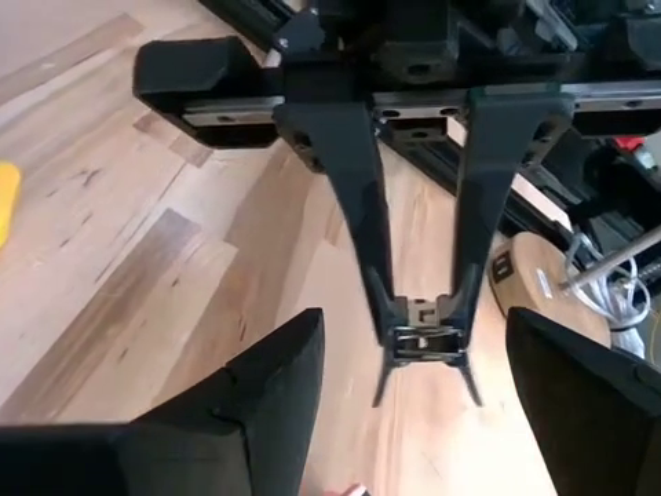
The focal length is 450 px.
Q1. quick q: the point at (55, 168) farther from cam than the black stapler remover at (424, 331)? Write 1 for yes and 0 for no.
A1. 1

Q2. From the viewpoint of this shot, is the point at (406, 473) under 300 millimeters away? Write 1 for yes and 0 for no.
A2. 1

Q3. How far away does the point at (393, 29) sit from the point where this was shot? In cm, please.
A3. Estimated at 12.5 centimeters.

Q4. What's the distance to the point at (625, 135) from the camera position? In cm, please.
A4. Roughly 16.1 centimeters from the viewpoint.

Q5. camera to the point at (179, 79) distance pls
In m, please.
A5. 0.144 meters, roughly.

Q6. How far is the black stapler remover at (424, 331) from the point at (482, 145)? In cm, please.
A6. About 6.0 centimeters.

